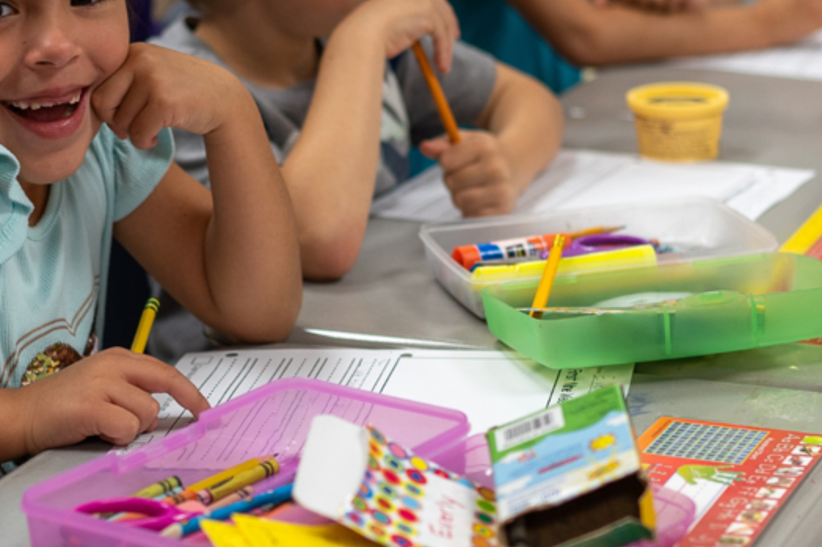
> Work out how far the white worksheet at (397, 375) is from the camera's viewpoint. In m, please. A rough figure will do.
1.4 meters
